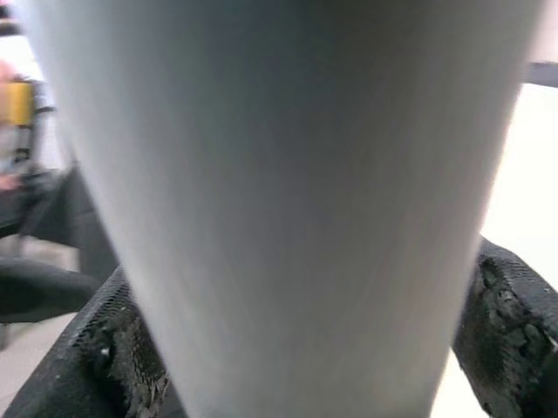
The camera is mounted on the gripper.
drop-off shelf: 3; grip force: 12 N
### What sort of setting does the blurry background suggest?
a bright indoor space

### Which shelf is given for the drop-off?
The drop-off shelf is 3.

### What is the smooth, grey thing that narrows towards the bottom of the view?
a tapered grey object, perhaps a cup

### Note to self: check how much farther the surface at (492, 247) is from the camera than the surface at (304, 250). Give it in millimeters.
22 mm

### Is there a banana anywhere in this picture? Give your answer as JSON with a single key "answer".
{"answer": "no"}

